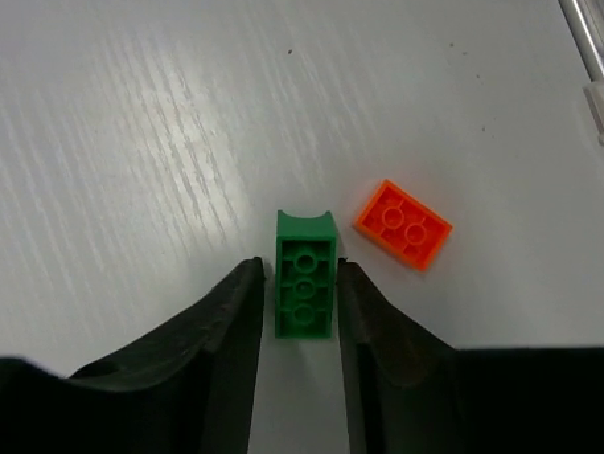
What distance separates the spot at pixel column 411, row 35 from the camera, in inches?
around 6.1 inches
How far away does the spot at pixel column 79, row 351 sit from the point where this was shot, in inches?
around 6.0 inches
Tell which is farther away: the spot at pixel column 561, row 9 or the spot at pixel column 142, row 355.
the spot at pixel column 561, row 9
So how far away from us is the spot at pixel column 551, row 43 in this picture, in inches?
around 6.1 inches
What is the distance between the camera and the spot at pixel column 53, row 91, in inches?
around 5.9 inches
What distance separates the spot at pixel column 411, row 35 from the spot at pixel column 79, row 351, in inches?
around 5.3 inches
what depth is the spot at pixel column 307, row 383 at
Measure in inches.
around 6.1 inches
